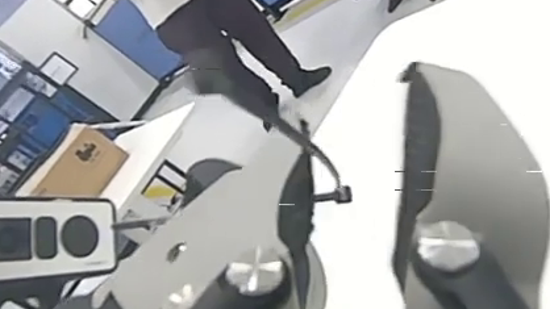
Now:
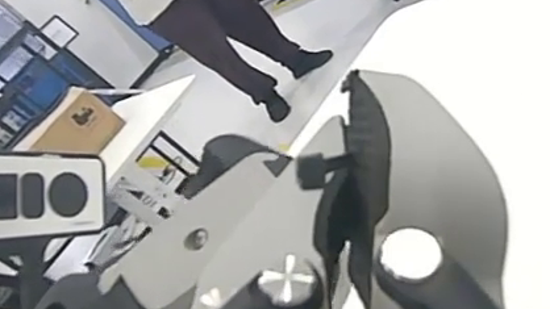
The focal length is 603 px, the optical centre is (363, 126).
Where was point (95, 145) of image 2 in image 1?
[100, 181]
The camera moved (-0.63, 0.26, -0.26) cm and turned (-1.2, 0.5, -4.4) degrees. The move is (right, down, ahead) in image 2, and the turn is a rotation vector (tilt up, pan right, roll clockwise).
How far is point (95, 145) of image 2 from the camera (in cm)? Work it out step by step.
Same point in image 1: (100, 181)
Lens distortion: too large to triangulate
Depth ≈ 170.1 cm
